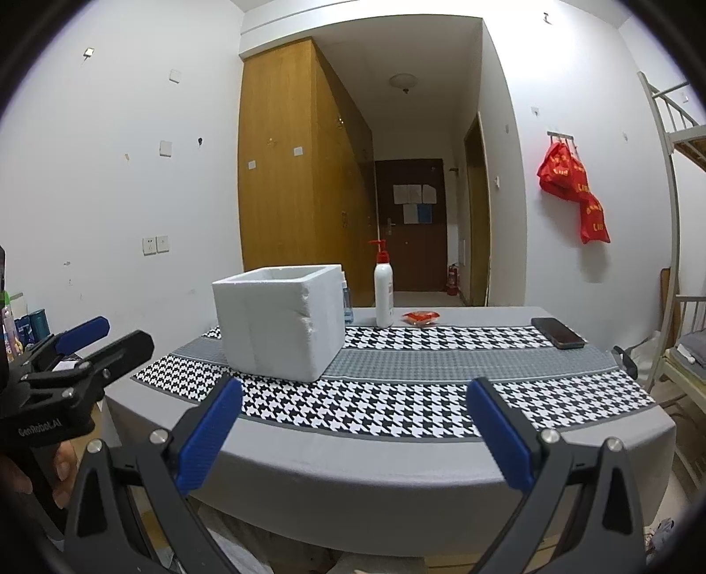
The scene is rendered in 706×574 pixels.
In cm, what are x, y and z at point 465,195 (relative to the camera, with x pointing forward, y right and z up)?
(288.4, 134.5, 125.9)

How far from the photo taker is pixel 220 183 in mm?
1506

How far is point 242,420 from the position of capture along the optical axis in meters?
0.310

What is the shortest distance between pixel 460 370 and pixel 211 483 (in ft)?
1.347

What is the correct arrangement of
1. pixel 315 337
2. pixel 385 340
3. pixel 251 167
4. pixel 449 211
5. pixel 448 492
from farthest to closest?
1. pixel 449 211
2. pixel 251 167
3. pixel 385 340
4. pixel 315 337
5. pixel 448 492

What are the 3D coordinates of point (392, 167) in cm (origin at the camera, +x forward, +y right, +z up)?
(373.0, 58.7, 201.7)

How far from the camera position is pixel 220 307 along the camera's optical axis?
16.13 inches

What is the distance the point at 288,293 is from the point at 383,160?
13.180 ft

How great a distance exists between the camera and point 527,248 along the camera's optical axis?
1269mm

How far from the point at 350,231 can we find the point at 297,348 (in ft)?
7.341

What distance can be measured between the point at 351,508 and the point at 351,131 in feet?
9.777

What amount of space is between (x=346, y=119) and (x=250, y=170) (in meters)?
1.261

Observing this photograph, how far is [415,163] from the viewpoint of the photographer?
362.7 cm

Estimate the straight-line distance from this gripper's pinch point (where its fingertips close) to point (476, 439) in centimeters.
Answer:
21.8

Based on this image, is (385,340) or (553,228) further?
(553,228)

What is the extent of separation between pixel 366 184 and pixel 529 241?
2.390 meters

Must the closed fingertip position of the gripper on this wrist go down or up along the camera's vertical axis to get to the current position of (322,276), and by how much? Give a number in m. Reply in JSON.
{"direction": "up", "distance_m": 0.074}

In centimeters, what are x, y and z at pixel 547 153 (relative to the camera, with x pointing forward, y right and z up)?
(105.0, 108.4, 82.2)

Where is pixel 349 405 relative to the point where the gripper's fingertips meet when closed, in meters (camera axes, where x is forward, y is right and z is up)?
(0.213, -0.007, -0.104)

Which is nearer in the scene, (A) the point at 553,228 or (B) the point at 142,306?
(B) the point at 142,306

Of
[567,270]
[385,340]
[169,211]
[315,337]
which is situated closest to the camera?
[315,337]

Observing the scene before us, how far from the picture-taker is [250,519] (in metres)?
0.253

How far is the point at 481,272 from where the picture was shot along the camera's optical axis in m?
2.773

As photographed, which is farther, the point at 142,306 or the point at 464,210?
the point at 464,210

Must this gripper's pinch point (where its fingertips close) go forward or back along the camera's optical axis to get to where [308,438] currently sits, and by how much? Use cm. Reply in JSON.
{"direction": "forward", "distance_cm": 15.1}

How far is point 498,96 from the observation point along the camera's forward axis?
1218 millimetres

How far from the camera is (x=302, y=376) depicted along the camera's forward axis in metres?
0.401
